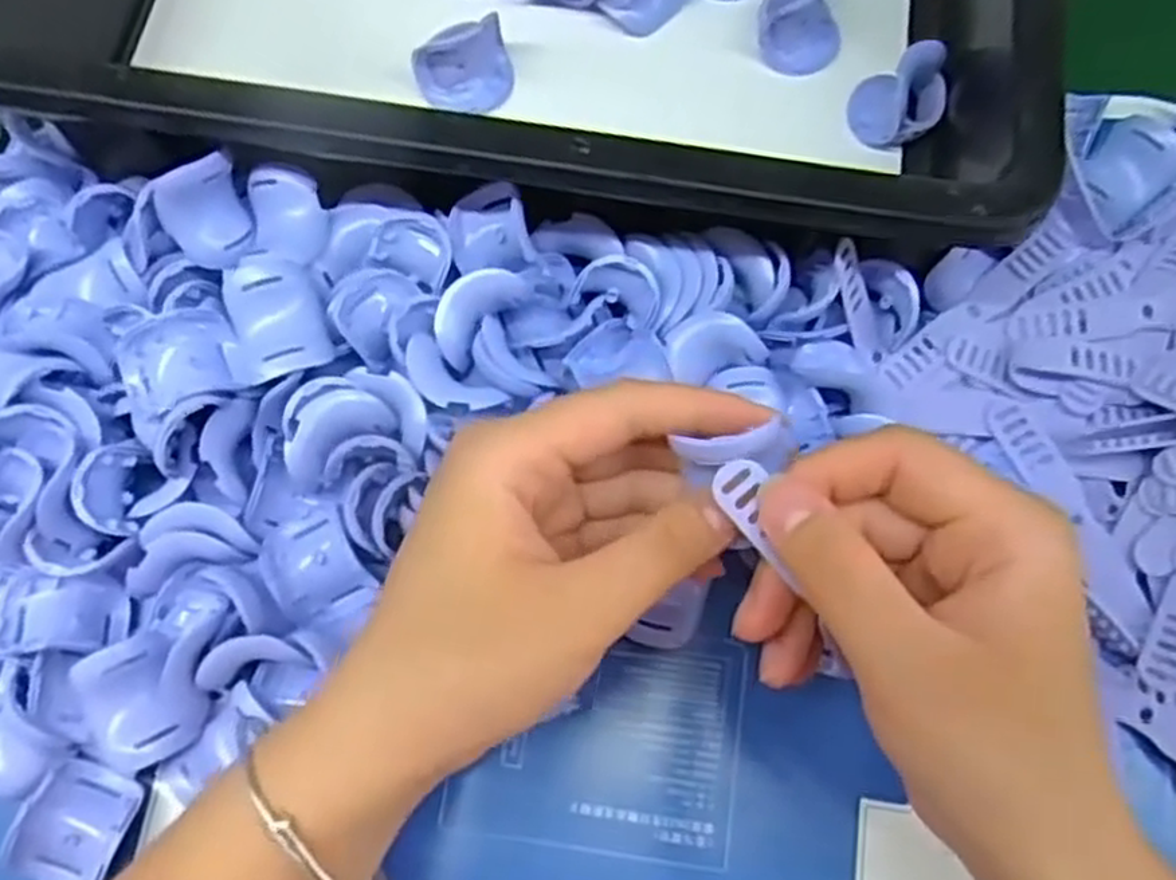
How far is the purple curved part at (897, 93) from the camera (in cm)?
35.8
